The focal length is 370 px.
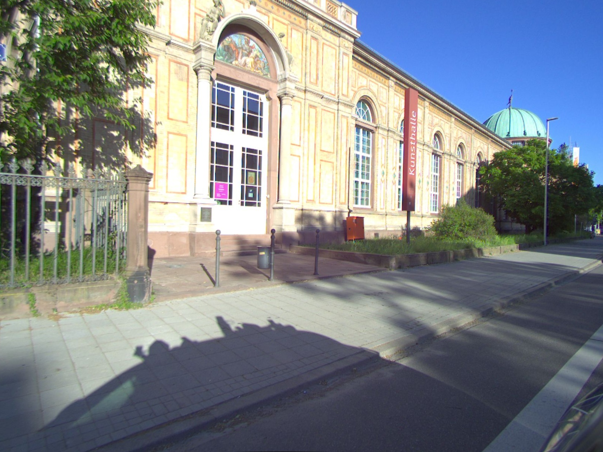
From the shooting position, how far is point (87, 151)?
9.67 m

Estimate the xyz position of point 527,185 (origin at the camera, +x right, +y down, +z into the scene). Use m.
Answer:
(17.90, -3.12, 30.63)

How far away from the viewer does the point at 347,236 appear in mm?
16950

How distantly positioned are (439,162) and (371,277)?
2216 centimetres

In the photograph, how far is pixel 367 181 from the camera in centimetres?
2148

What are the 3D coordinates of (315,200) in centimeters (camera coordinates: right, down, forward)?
(57, -104, 1581)

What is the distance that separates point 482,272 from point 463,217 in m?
9.26

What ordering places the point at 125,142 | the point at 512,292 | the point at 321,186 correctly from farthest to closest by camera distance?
the point at 321,186 > the point at 125,142 > the point at 512,292

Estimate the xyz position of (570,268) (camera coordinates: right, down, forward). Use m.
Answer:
(8.81, 1.34, 12.76)

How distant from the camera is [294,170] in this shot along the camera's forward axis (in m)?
15.1

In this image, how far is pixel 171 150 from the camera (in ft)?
37.3

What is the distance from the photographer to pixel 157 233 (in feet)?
35.6

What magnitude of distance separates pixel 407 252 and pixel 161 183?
25.3 ft

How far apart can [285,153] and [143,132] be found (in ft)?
17.3

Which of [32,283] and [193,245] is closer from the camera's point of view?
[32,283]

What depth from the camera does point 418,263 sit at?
12.0 meters

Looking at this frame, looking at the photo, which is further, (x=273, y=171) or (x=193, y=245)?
(x=273, y=171)

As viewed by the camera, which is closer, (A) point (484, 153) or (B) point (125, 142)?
(B) point (125, 142)

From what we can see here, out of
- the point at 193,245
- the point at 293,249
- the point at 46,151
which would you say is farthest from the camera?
the point at 293,249

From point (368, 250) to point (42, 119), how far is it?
9.50 meters

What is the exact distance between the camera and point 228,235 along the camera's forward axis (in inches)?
508

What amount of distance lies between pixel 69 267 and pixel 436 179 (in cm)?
2696

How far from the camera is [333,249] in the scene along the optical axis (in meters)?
12.5
